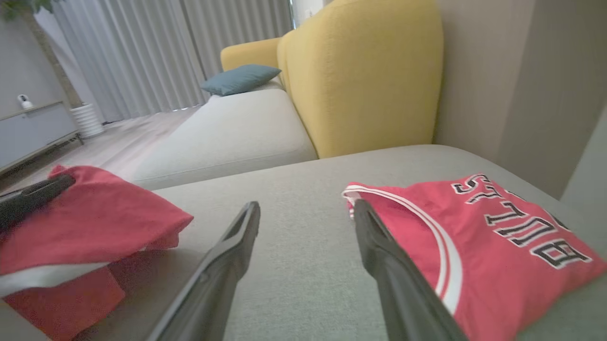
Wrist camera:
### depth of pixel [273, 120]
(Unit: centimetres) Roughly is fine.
The camera is 86 centimetres from pixel [273, 120].

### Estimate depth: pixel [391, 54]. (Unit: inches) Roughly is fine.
Its depth is about 20 inches.

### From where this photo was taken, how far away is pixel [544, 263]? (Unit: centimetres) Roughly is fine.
Close to 20 centimetres.

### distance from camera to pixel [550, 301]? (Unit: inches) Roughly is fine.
Roughly 7 inches.

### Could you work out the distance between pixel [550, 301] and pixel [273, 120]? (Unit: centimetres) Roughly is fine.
I'd say 83 centimetres.

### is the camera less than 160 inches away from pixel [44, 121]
yes

